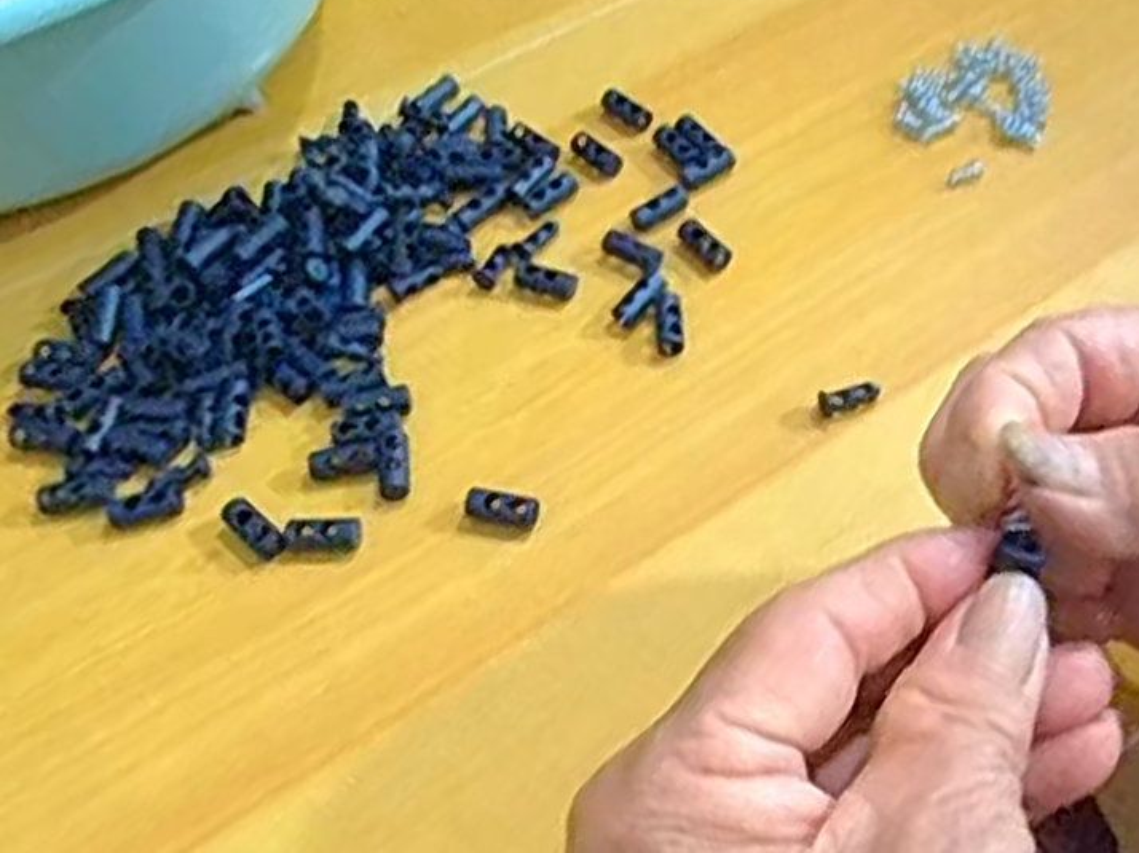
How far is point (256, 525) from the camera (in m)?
0.302
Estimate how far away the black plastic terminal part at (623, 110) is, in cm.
39.5
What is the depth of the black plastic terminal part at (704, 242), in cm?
35.8
